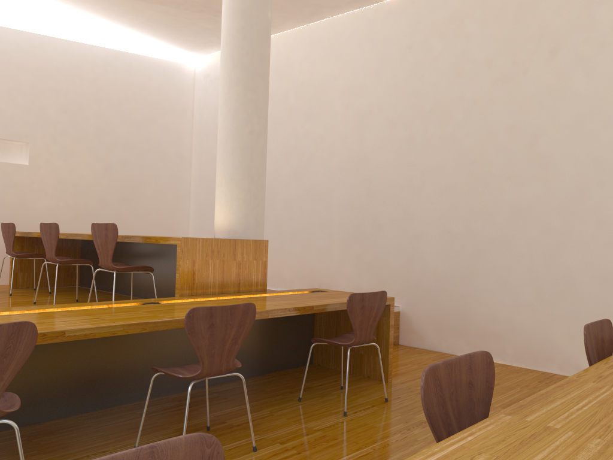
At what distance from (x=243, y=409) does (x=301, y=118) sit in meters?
3.99

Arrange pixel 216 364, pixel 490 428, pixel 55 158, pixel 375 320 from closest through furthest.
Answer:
pixel 490 428 < pixel 216 364 < pixel 375 320 < pixel 55 158

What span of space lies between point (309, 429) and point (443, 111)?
3335 mm

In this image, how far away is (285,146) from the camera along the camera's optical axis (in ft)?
21.1

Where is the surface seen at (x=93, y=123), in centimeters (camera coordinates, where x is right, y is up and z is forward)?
(-270, 134, 671)

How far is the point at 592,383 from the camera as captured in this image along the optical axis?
60.8 inches

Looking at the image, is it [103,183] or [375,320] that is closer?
[375,320]

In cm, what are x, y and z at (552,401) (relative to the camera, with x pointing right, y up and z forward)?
(63, -43, 135)

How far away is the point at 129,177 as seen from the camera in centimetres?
708

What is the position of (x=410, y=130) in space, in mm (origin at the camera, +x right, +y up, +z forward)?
(1028, 981, 5224)

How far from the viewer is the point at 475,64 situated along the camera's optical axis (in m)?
4.79

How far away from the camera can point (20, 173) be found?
610cm

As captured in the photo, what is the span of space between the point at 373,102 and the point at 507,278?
2.27 meters

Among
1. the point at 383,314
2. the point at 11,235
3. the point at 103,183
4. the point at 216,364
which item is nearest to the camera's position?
the point at 216,364

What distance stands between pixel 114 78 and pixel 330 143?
10.2ft

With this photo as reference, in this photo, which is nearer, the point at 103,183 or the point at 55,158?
the point at 55,158

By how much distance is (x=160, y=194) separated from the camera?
7.41 meters

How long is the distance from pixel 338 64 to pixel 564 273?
324 cm

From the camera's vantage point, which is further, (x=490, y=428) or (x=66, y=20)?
(x=66, y=20)

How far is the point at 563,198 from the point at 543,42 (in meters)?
1.31

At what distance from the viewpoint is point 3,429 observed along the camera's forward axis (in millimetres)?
2622

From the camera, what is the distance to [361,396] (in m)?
3.40

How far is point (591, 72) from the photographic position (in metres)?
4.12
